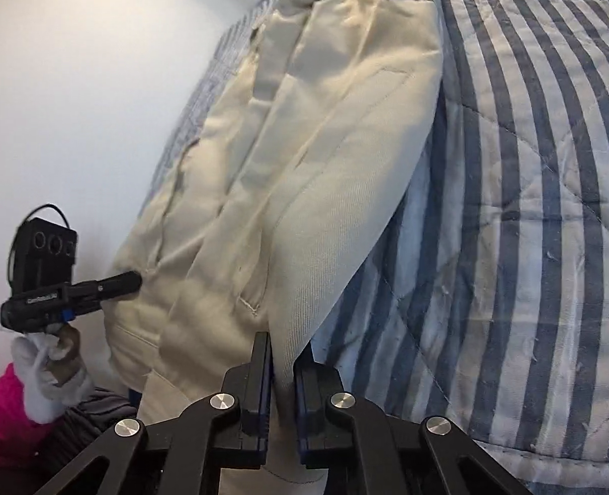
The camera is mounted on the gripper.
Operator: What distance separates the point at (119, 134) from the camera in mm? Just the number.
Robot: 494
Operator: Is the separation between the point at (60, 208) and the camera under 880mm? Reply YES or NO.
Robot: YES
Operator: Need the closer of the point at (36, 204) and the point at (34, 400) to the camera.
Robot: point at (34, 400)
Operator: Measured from the camera, is the point at (465, 330) farther than the point at (503, 58)? Reply YES or NO.
Robot: NO
Operator: If I'm looking through this camera, how far away is the point at (107, 30) in mm? Just the number.
Robot: 438
Operator: In the actual world, the point at (119, 134) is how far from the point at (503, 58) in mm? Just the number.
Robot: 604
